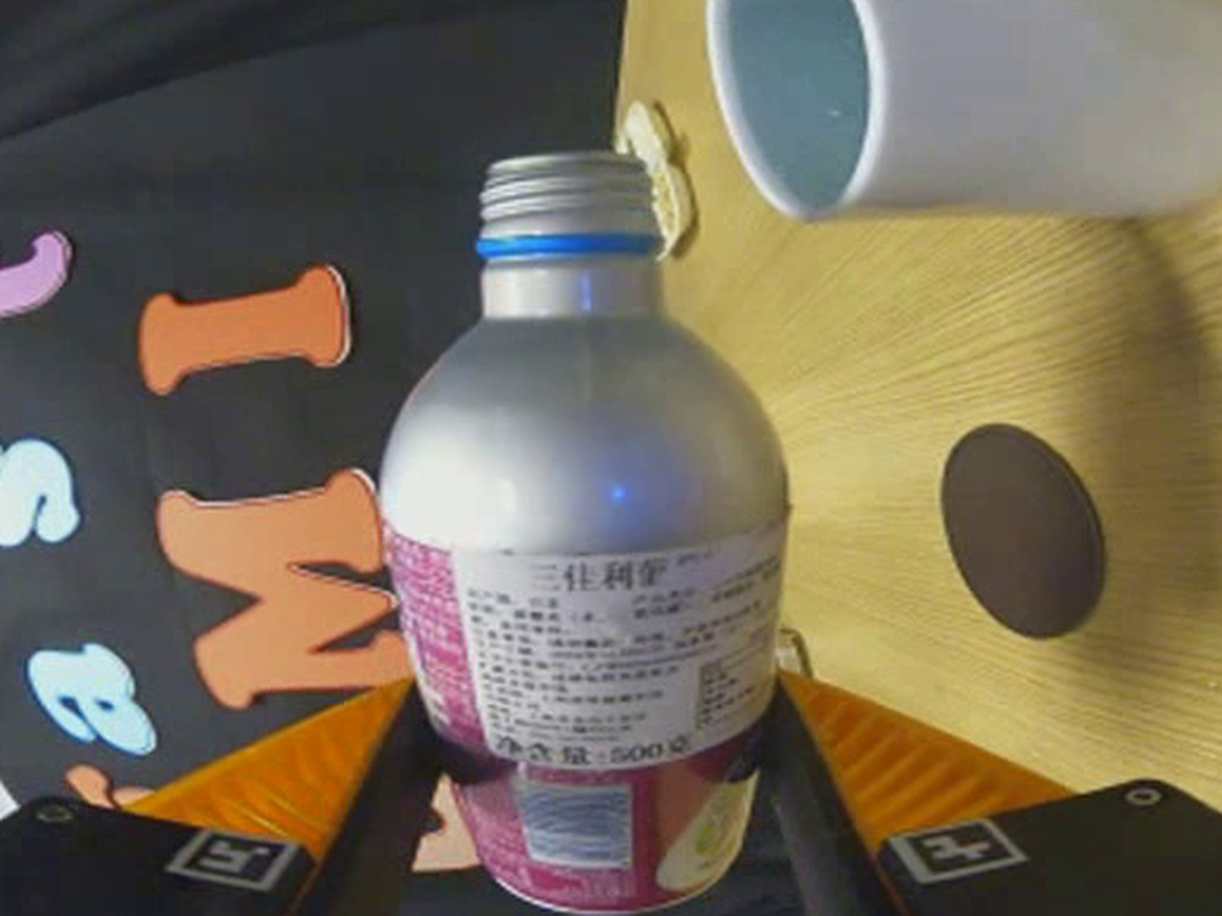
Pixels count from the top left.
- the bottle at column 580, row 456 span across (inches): 2.3
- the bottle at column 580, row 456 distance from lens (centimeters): 10.0
